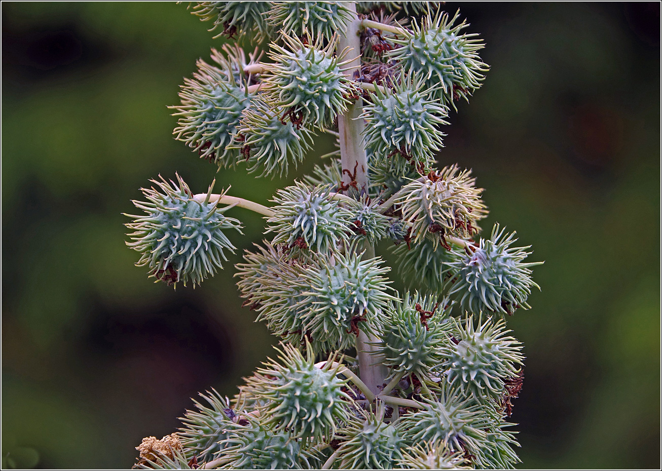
### How much is the distance from the surface at (230, 3) to the unripe green fruit located at (179, 234)? No need to be exact. Write numbers in words.
seven centimetres

### Give an estimate of the distance between the dried brown flower remnant located at (159, 447) and the pale green stem located at (235, 202). No need to be exact. Write numbers in words.
seven centimetres

### Depth reading at the pale green stem located at (235, 202)? No need to be exact. Write numbers in words.
twenty-seven centimetres

### So how far away from us is the surface at (400, 224) in this picture? No need to be exact. Write numbers in words.
twenty-eight centimetres

### Please give distance of the surface at (319, 73) from the surface at (210, 139). No need to be exact. Write numbers in words.
four centimetres

